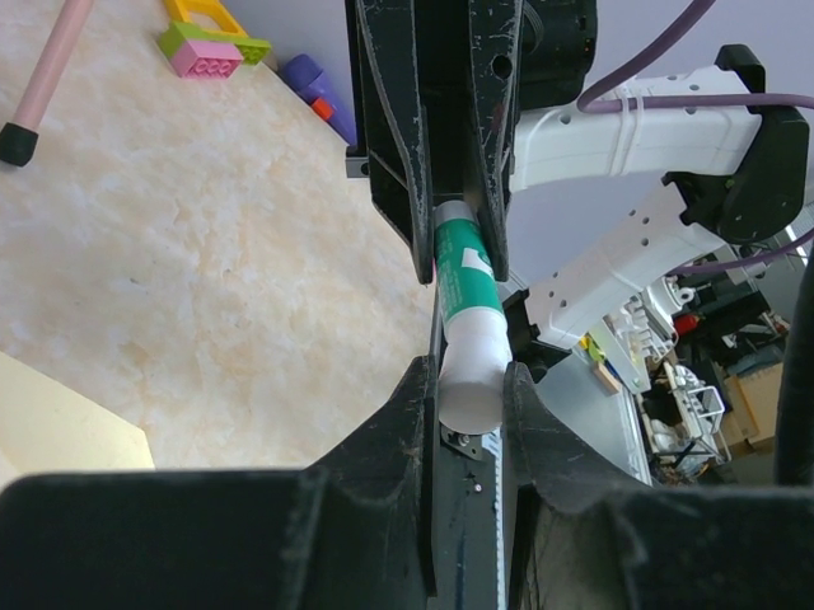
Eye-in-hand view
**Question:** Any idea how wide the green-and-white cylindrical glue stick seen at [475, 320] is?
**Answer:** ~1.8 cm.

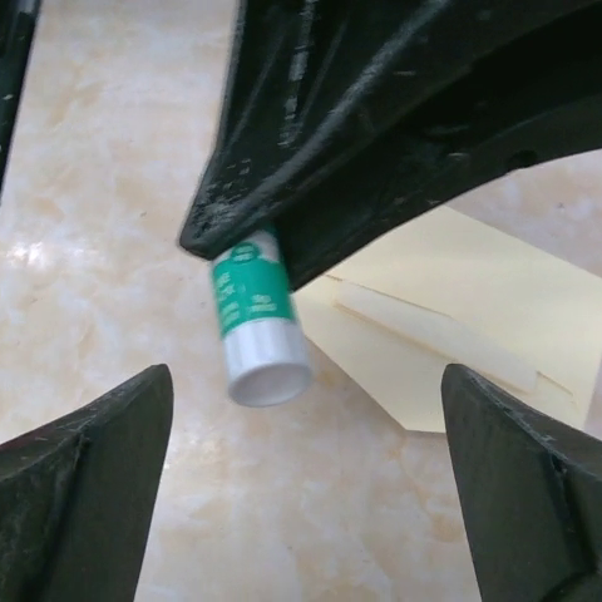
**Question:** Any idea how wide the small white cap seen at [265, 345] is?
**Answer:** ~1.7 cm.

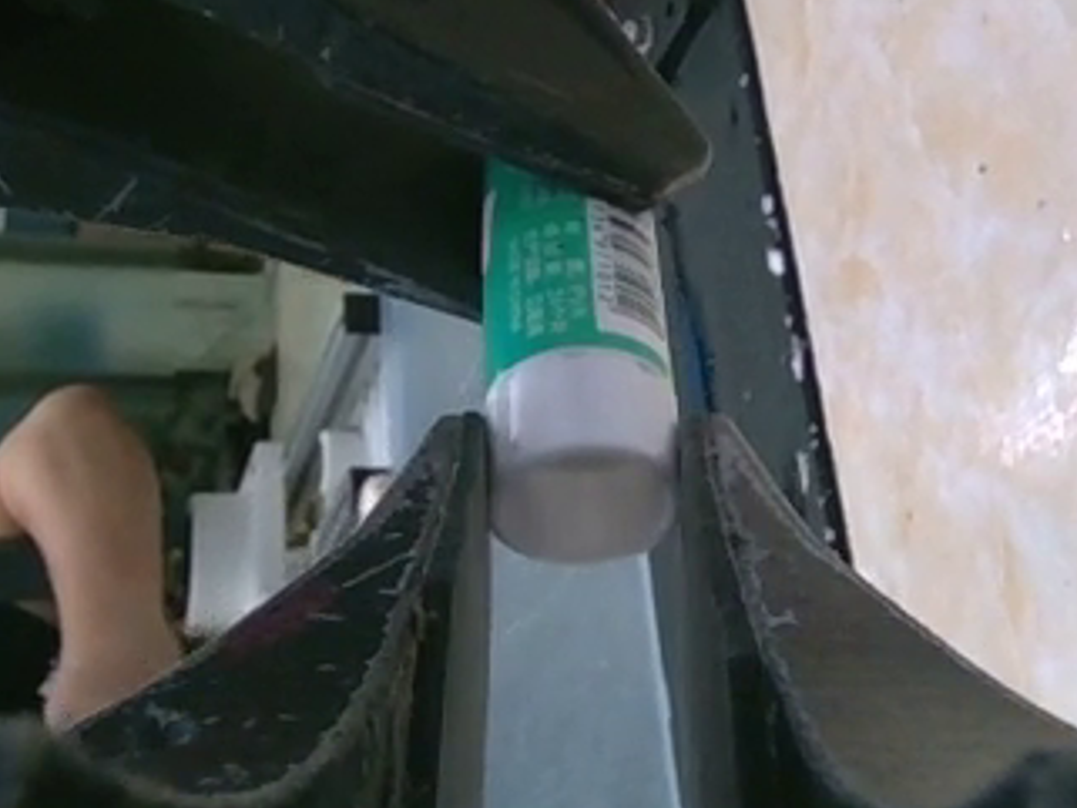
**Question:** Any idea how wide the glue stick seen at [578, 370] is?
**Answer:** ~1.8 cm.

